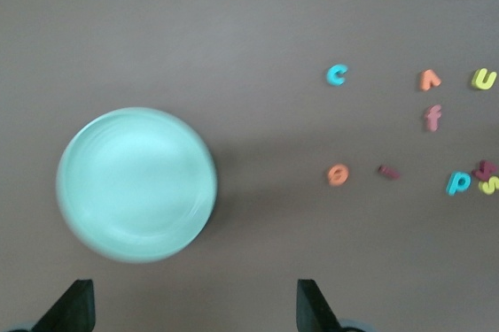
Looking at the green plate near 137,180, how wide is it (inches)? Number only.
7.7

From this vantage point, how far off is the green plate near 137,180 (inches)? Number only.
17.8

